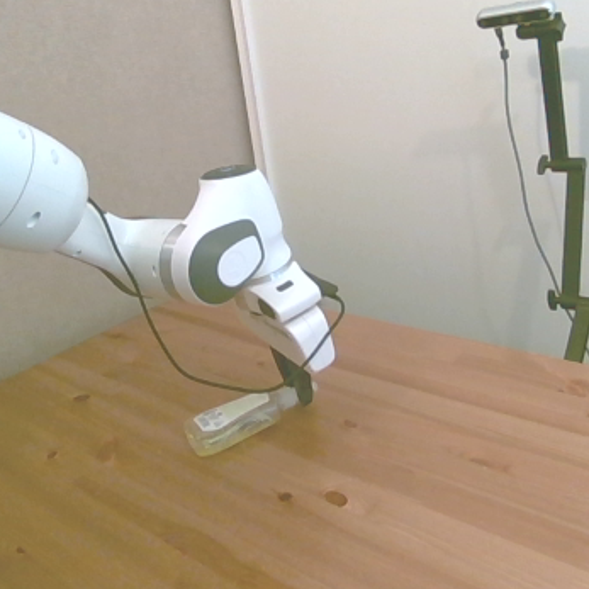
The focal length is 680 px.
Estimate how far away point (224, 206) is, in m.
0.761
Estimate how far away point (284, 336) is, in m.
0.838
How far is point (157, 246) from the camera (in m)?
0.752
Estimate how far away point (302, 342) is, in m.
0.792
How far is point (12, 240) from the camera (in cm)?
56.5
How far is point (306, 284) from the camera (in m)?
0.813
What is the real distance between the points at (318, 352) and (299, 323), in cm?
4.3
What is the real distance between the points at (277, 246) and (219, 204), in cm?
10.0
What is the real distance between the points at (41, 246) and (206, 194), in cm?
22.2
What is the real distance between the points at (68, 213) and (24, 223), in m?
0.038
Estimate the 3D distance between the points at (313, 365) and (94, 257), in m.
0.282
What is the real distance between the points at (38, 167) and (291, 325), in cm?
35.8
